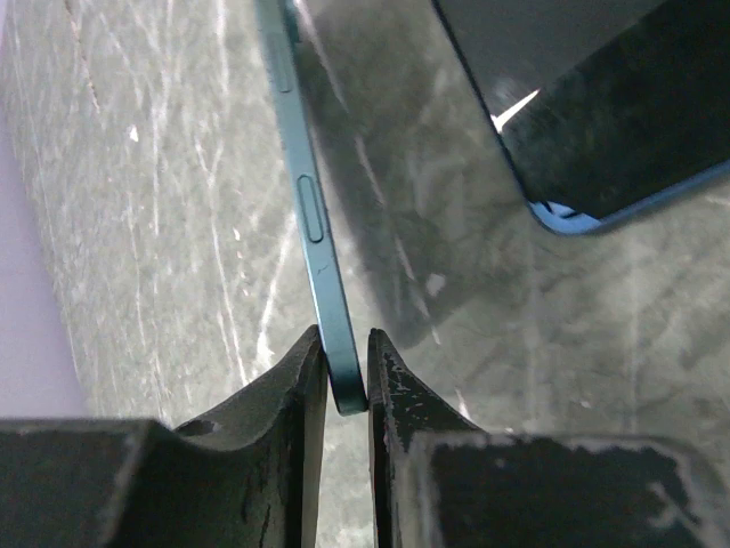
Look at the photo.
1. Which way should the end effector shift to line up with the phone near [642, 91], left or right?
It's right for the phone near [642, 91].
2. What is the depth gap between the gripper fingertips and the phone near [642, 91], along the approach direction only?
Roughly 23 mm ahead of the tips.
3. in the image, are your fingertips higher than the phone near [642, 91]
No.
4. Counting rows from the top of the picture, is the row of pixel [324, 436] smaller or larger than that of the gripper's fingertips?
The row number is larger for pixel [324, 436].
